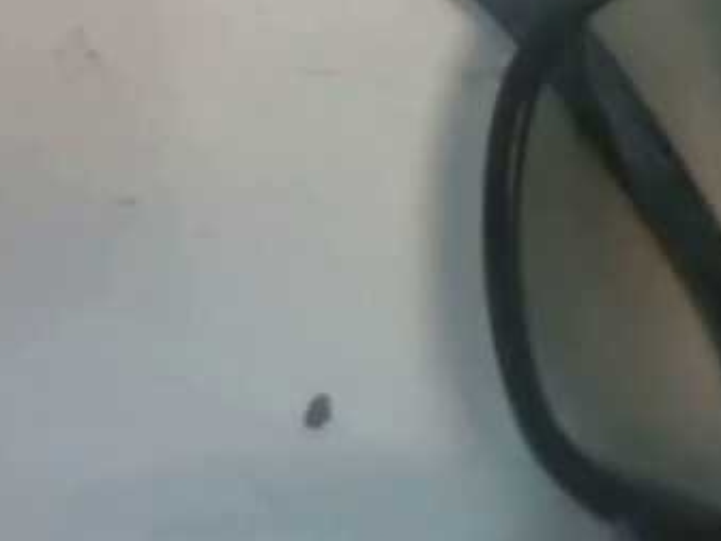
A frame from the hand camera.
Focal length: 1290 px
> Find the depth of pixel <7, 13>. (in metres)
About 0.163 metres.
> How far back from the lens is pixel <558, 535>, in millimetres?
About 158 millimetres.
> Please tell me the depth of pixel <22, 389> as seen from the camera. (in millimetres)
About 167 millimetres.
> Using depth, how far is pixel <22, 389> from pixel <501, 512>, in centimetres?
About 6.4 centimetres.
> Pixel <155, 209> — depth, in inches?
About 6.4 inches.
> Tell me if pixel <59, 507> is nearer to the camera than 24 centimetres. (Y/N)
Y.
